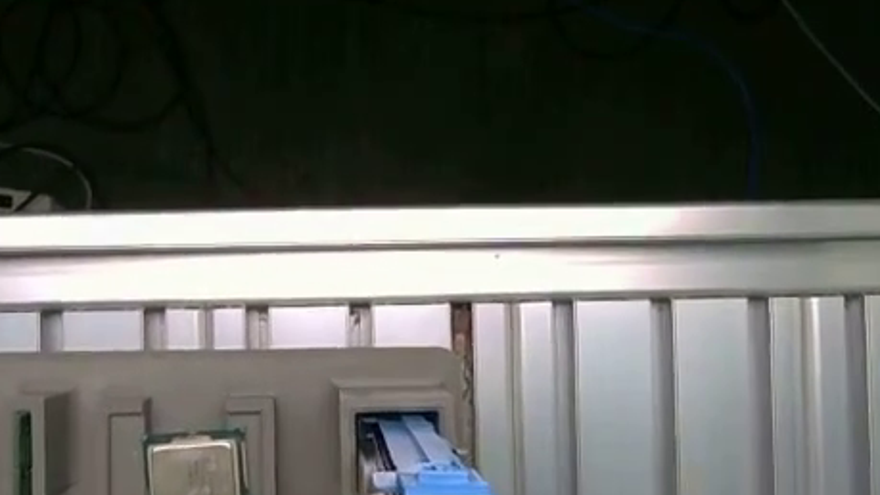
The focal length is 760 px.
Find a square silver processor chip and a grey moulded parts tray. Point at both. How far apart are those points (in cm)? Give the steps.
Square silver processor chip: pixel (192, 484), depth ~ 27.2 cm
Grey moulded parts tray: pixel (140, 378), depth ~ 28.4 cm
Gap across the image ~ 4.3 cm
Depth gap = 28.4 - 27.2 = 1.2 cm
Straight-line distance = sqrt(gap across the image**2 + depth gap**2) = sqrt(4.3**2 + 1.2**2) = 4.5 cm
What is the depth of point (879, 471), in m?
0.30
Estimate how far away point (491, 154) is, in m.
1.14
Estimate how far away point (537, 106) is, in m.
1.15
